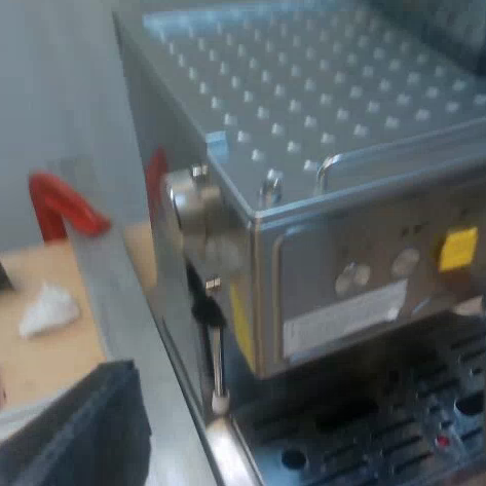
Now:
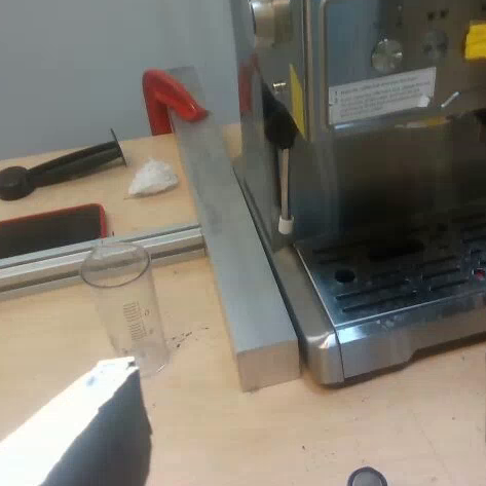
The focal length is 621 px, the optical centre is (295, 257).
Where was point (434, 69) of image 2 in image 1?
[405, 282]
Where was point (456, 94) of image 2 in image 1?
[428, 299]
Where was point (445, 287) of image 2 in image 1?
[409, 464]
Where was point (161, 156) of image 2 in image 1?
[57, 276]
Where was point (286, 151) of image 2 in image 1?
[217, 330]
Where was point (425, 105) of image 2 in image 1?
[394, 316]
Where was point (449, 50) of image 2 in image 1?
[422, 261]
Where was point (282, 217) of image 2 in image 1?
[215, 393]
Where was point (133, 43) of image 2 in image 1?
[14, 114]
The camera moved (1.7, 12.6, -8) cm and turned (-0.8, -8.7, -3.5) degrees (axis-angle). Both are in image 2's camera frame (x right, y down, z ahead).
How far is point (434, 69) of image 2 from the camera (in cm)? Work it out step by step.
In image 1: (405, 282)
Lens distortion: small
With the camera's turn undone = (405, 282) rotated by (0.8, 8.7, 3.5) degrees = (504, 284)
Parallax in y = 284 - 69 = 215 px
Pixels from centre = 284 - 257 = 27 px
Depth = (focal length * move down - pixels from centre * move ahead) / parallax = (621 * 12.6 - 27 * (-8)) / 215 = (7824.6 - (-216)) / 215 = 8040.6 / 215 = 37.4 cm
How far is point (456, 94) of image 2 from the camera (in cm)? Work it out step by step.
In image 1: (428, 299)
Lens distortion: small
With the camera's turn undone = (428, 299) rotated by (0.8, 8.7, 3.5) degrees = (528, 303)
Parallax in y = 303 - 94 = 209 px
Pixels from centre = 303 - 257 = 46 px
Depth = (focal length * move down - pixels from centre * move ahead) / parallax = (621 * 12.6 - 46 * (-8)) / 209 = (7824.6 - (-368)) / 209 = 8192.6 / 209 = 39.2 cm
